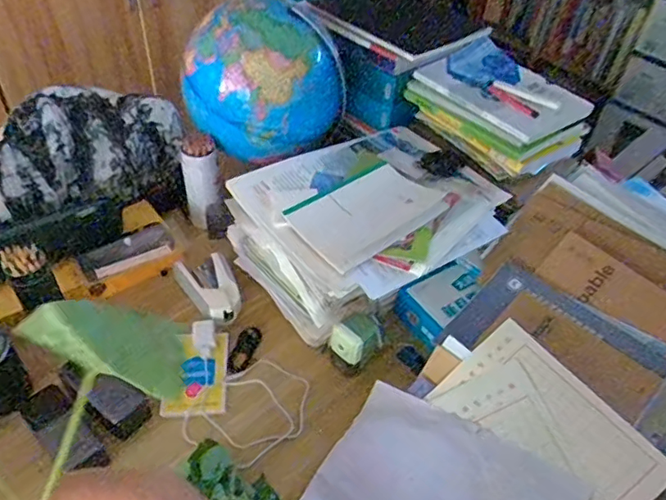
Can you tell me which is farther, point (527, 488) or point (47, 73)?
point (47, 73)

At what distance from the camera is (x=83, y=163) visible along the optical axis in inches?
35.78

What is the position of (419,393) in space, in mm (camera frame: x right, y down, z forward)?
(122, 202, 764)

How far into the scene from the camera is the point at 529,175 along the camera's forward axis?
36.21 inches

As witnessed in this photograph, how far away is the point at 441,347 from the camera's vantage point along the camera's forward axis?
0.773 m

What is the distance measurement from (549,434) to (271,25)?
0.729 metres

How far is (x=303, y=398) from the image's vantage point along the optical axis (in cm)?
78.8

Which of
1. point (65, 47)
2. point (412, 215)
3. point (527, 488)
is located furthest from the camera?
point (65, 47)

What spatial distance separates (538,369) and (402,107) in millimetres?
512

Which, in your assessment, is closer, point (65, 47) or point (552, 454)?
point (552, 454)

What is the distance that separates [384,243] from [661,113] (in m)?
1.321

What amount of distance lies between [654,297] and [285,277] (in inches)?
21.66

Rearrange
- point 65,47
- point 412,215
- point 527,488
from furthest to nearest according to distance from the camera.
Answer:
point 65,47 > point 412,215 > point 527,488

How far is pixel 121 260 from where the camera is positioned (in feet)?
2.860

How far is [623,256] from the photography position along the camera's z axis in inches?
32.84

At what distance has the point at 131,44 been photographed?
137.6 centimetres

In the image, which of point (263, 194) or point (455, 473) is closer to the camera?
point (455, 473)

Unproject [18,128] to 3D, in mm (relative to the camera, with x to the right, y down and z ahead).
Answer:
(-480, -186, 826)

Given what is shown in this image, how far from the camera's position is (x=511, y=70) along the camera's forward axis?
95.5 centimetres

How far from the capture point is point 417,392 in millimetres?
768

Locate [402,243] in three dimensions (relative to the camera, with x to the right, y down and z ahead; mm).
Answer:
(100, -10, 787)

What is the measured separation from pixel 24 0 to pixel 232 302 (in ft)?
2.918

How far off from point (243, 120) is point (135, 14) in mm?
666
